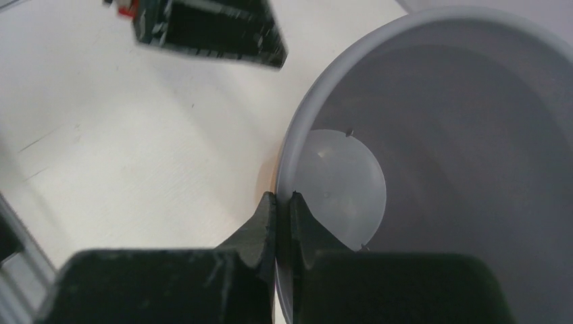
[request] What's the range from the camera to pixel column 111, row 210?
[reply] It's about 40.1 cm away.
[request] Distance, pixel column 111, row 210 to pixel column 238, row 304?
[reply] roughly 43.5 cm
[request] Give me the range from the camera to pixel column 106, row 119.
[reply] Looks like 42.7 cm.
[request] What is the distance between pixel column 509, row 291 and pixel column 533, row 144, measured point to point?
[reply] Looks like 10.3 cm.
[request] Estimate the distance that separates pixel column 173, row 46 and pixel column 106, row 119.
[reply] 35.8 cm
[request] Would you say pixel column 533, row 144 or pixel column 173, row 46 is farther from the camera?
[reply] Pixel column 533, row 144 is the more distant one.
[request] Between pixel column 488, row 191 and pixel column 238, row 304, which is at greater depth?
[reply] Farther: pixel column 488, row 191
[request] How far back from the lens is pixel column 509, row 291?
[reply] Around 20.2 cm.
